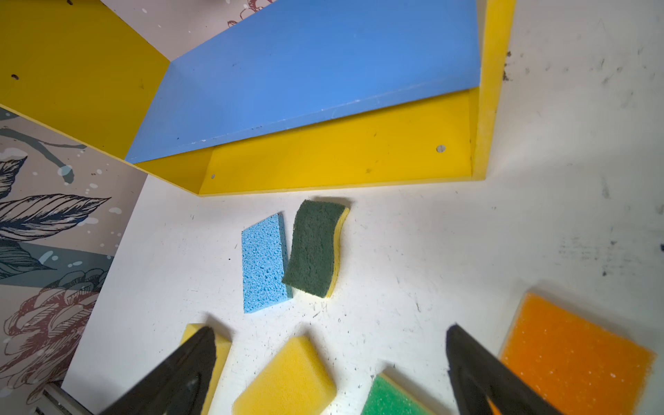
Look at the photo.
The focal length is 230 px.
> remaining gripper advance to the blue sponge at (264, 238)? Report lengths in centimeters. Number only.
23.2
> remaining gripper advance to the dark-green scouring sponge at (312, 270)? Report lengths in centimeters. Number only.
16.2
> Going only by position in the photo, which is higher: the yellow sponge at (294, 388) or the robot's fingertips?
the robot's fingertips
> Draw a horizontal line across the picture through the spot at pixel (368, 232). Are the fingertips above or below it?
below
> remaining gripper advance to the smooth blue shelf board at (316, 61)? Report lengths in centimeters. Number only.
19.6
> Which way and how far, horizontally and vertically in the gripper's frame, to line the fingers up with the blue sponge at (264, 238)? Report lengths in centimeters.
10.3 left / 11.2 down
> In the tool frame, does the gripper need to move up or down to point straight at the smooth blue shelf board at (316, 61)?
up
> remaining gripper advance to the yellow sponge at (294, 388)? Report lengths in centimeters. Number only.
7.6
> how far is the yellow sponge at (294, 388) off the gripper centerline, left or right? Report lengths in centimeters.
4.0 left
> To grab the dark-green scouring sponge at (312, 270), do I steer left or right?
left
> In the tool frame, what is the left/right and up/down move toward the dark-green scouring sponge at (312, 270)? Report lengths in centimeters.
2.4 left / 10.8 down
